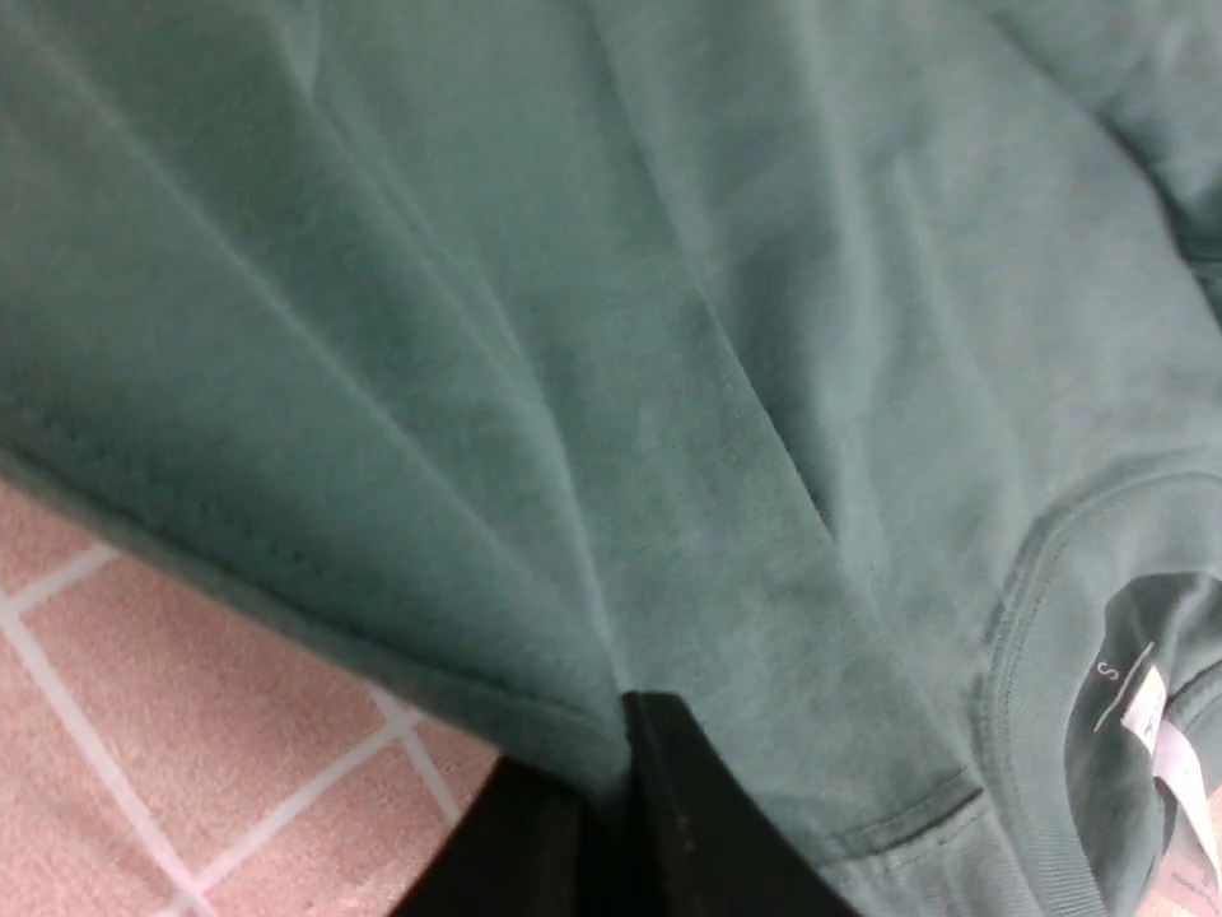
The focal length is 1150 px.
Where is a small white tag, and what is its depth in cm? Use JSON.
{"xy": [1142, 717], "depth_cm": 29.1}
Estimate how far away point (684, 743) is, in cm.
10.1
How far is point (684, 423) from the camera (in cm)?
21.9
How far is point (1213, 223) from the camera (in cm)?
28.1
